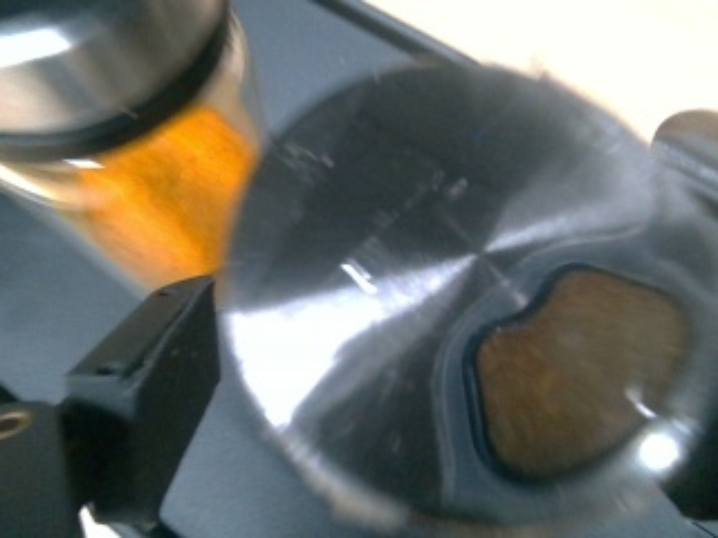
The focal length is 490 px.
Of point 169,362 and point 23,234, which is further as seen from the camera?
point 23,234

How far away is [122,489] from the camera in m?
0.070

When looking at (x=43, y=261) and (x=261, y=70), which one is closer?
(x=43, y=261)

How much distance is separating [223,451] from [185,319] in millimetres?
82

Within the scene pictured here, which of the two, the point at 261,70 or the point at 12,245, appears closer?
the point at 12,245

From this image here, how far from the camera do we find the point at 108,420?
0.068m

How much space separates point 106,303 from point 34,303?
0.077 ft

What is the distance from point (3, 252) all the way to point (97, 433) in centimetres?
13.0

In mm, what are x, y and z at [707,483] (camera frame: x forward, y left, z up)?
(78, -55, -34)

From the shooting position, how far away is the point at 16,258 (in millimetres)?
163

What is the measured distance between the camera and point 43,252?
0.165 metres

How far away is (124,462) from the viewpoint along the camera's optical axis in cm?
6.9

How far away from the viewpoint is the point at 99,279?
0.163m

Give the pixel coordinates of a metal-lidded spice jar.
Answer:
[411,292]

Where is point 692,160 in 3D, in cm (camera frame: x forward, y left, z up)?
(20.3, -13.7, 4.5)

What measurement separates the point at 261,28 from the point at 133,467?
191mm

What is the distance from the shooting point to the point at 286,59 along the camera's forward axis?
0.202 m

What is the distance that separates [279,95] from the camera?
0.195 meters
